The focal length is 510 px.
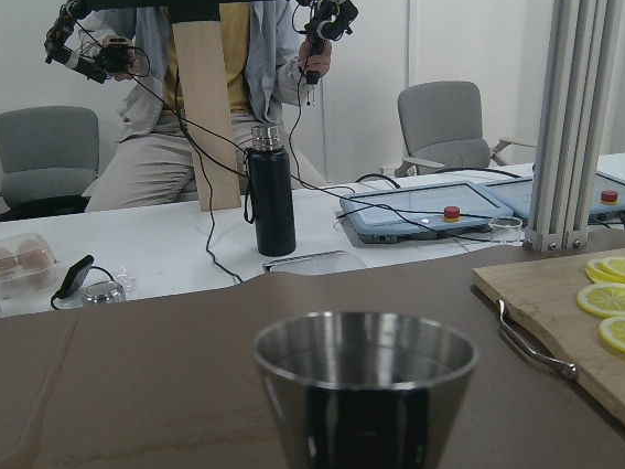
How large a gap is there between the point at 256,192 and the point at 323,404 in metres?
0.71

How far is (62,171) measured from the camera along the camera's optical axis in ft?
6.83

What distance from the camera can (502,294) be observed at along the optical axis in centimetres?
50.2

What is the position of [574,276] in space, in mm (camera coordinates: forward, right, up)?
(527, 270, -43)

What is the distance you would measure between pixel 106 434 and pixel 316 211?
78.4 centimetres

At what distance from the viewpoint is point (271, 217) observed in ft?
2.92

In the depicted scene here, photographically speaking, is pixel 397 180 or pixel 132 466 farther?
pixel 397 180

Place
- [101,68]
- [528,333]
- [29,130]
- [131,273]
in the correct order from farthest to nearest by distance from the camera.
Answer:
[29,130]
[101,68]
[131,273]
[528,333]

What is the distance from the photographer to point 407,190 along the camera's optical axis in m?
1.11

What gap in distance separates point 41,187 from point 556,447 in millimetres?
2158

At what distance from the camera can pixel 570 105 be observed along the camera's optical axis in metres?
0.55

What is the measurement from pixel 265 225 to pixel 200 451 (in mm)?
566

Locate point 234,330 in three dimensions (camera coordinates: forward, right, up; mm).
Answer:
(501, -77, -94)

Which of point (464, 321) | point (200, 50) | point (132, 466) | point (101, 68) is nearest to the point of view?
point (132, 466)

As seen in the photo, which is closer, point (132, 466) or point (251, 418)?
point (132, 466)

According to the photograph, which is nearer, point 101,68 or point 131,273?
point 131,273

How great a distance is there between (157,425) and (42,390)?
0.12 m

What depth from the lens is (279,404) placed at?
203mm

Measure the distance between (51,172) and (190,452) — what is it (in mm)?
2014

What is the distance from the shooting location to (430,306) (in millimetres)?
523

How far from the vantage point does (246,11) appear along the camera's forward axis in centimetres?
146.0

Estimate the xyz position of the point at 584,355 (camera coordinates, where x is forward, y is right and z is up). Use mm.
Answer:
(404, 216, -96)

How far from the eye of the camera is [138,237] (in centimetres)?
103.3
